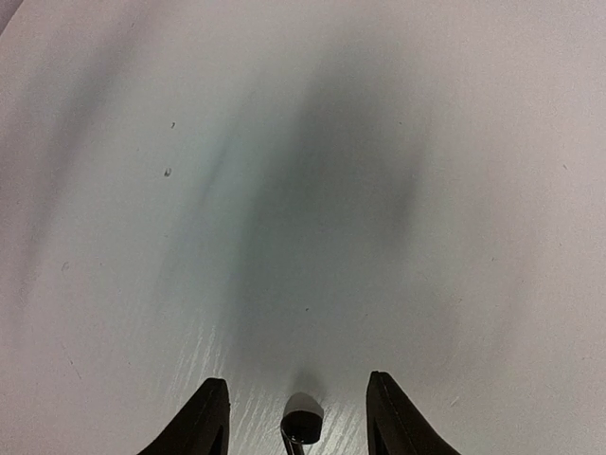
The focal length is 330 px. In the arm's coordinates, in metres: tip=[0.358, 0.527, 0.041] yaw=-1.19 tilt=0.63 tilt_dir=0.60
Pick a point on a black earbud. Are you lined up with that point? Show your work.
Black earbud: at (303, 419)
Going straight down, the gripper lands at: (309, 363)
Offset right in the image: about -0.002 m
Offset up in the image: about -0.026 m
Image right, in the arm's axes = (cos(yaw), sin(yaw)) = (cos(-1.19), sin(-1.19)) = (0.372, -0.928)
Image up, in the arm's axes = (-sin(yaw), cos(yaw)) = (0.928, 0.372)
Move = offset right * image right + offset up * image up = -0.002 * (0.372, -0.928) + (-0.026) * (0.928, 0.372) = (-0.025, -0.008) m
New position = tip + move = (0.358, 0.527) + (-0.025, -0.008) = (0.333, 0.519) m
Length of the move = sqrt((-0.025)^2 + (-0.008)^2) = 0.026 m
Lined up (within 0.02 m)? 0.026 >= 0.02, so no
